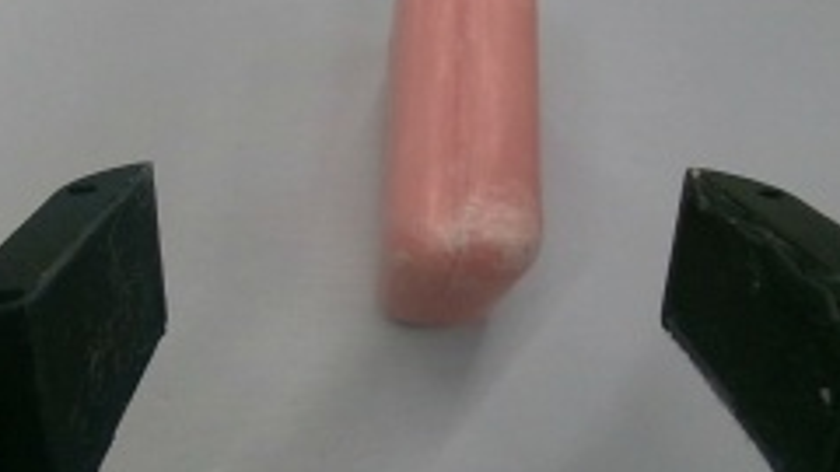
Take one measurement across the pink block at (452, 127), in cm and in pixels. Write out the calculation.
True size ≈ 3.0 cm
Edges: (386, 127), (540, 127)
Size in the image = 540 - 386 = 154 px
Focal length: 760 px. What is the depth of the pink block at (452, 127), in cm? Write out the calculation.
Depth = focal length × true size / size in the image = 760 × 3.0 / 154 = 14.8 cm
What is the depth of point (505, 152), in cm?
14.1
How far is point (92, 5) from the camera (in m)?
0.212
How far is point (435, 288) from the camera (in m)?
0.149
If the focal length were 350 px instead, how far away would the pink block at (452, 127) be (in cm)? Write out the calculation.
Depth = focal length × true size / size in the image = 350 × 3.0 / 154 = 6.8 cm
